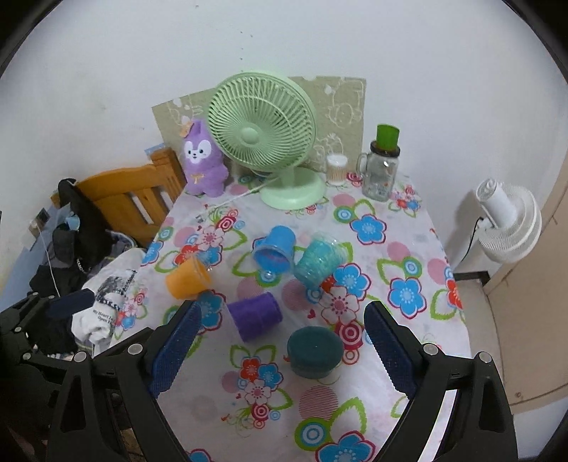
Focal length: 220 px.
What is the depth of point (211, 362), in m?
0.309
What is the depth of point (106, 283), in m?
0.533
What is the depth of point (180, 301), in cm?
39.0
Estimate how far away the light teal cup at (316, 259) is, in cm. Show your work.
Physical size ≈ 6.1 cm
Edge pixels: (306, 249), (331, 274)
Size in the image = sqrt((331 - 306)^2 + (274 - 249)^2) = 35 px
Distance from the camera = focal length * physical size / size in the image = 220 * 6.1 / 35 = 38.3 cm
